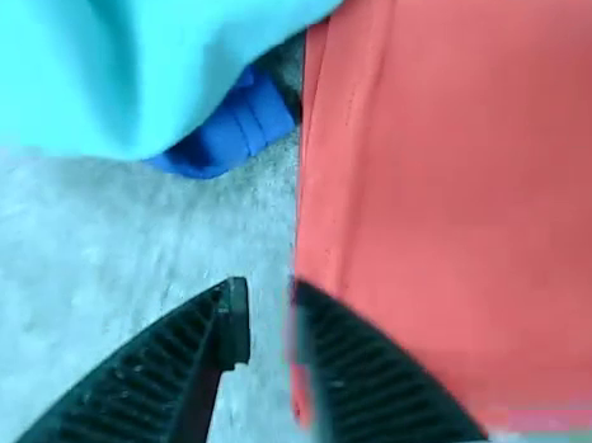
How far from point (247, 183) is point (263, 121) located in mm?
25

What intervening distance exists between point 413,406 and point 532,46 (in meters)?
0.13

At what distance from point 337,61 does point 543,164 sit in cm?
7.3

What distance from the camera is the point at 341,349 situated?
4.15 inches

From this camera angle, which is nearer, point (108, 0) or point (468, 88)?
point (108, 0)

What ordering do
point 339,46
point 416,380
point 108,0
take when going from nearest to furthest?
point 416,380 → point 108,0 → point 339,46

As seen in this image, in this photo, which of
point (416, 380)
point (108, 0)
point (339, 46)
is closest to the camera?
point (416, 380)

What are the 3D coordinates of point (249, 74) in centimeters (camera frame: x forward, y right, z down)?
(16.9, -1.4, -4.4)

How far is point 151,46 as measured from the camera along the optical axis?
0.429 feet

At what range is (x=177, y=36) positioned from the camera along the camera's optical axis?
130 millimetres

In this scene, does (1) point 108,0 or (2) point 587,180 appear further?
(2) point 587,180

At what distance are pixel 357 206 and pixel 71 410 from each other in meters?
0.12

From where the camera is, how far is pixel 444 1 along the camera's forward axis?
0.575 ft

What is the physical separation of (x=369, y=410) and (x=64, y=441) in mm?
45

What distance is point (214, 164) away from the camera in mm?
175

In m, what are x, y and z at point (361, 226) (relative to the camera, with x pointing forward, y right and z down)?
(0.190, 0.021, 0.002)

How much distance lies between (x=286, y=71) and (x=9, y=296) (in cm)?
12.3

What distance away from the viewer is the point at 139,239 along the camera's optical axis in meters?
0.19

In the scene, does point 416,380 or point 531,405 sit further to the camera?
point 531,405

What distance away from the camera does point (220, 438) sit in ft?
0.70

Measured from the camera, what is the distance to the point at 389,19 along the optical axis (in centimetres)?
17.5

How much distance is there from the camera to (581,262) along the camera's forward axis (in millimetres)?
196

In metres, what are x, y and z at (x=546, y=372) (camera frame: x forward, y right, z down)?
(0.203, 0.085, 0.051)
